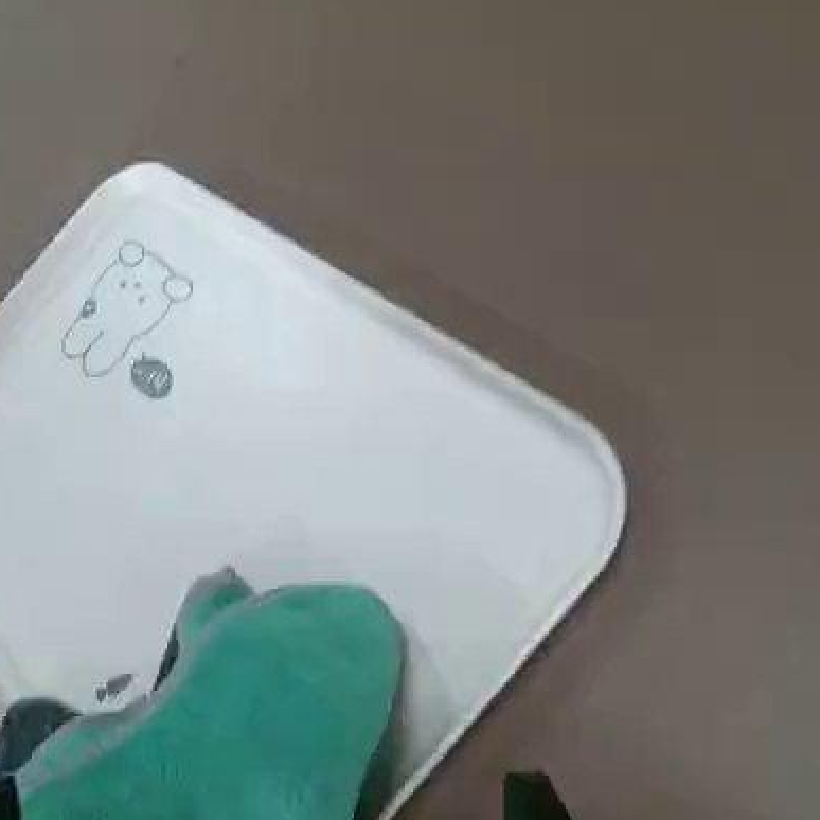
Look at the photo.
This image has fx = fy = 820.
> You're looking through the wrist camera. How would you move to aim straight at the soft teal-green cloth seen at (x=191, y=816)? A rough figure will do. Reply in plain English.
Needs 2 centimetres to the left and 3 centimetres down to point at the soft teal-green cloth seen at (x=191, y=816).
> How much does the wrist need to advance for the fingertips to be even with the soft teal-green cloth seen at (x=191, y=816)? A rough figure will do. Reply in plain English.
Around 4 centimetres to go.
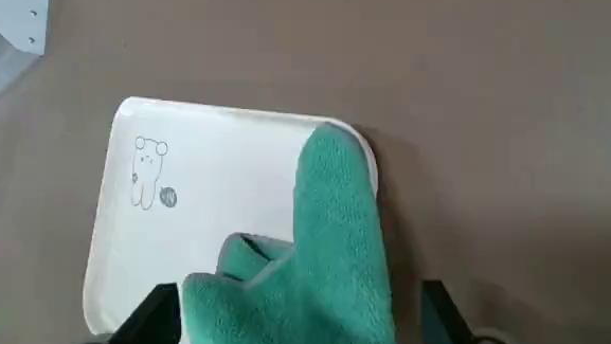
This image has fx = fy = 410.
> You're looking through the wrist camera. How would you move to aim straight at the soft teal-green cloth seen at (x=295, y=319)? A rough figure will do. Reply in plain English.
Needs 1 centimetre to the left and 4 centimetres down to point at the soft teal-green cloth seen at (x=295, y=319).
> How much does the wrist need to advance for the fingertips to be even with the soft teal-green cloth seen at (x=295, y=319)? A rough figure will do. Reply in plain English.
Around 4 centimetres to go.
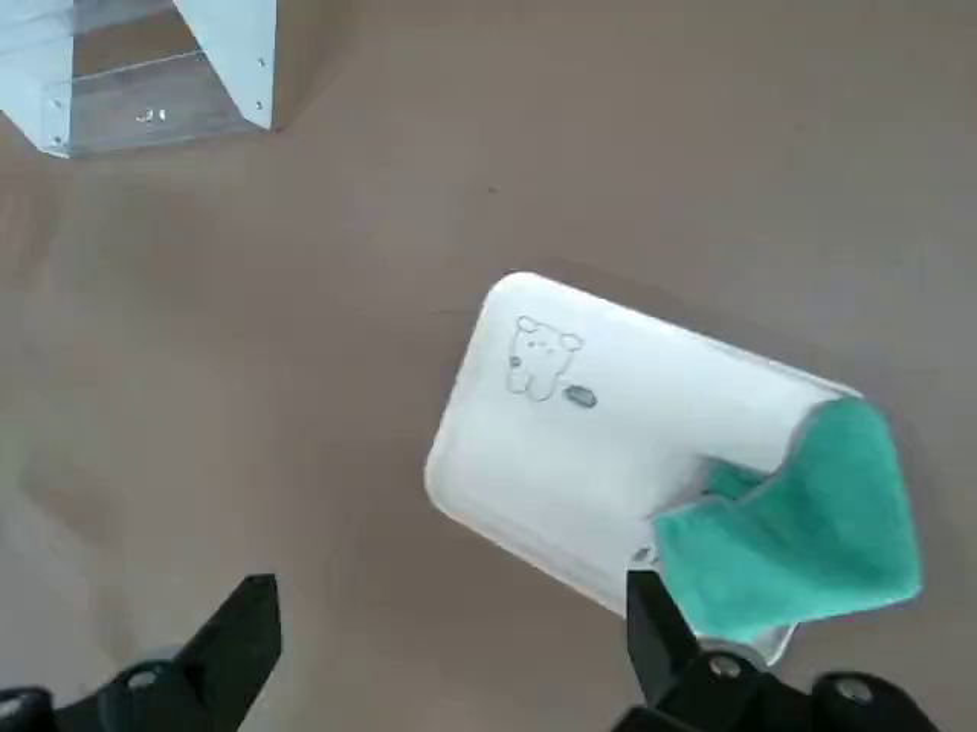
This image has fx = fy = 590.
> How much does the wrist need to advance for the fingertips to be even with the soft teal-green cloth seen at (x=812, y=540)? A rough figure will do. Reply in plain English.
Around 22 centimetres to go.
